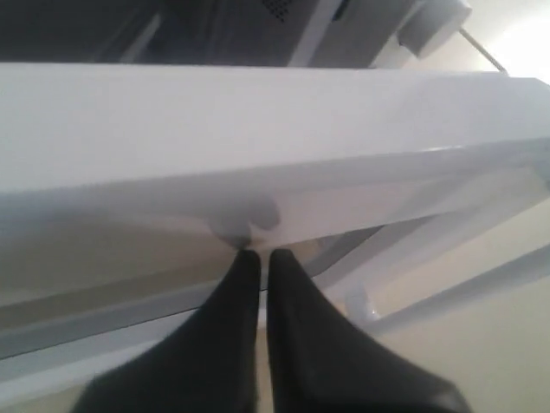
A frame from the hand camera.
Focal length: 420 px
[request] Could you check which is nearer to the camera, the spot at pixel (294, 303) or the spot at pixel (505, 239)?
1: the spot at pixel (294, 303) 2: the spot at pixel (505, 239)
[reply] 1
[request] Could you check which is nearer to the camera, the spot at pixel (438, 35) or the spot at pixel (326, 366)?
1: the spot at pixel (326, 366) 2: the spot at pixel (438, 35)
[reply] 1
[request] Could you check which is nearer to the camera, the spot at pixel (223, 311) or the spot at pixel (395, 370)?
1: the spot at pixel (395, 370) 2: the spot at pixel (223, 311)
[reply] 1
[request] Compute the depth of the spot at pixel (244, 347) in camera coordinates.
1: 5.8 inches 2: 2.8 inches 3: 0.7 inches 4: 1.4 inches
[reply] 2
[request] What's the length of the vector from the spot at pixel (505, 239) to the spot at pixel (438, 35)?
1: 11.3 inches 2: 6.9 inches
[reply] 1
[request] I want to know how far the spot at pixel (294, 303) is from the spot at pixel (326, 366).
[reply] 1.0 inches
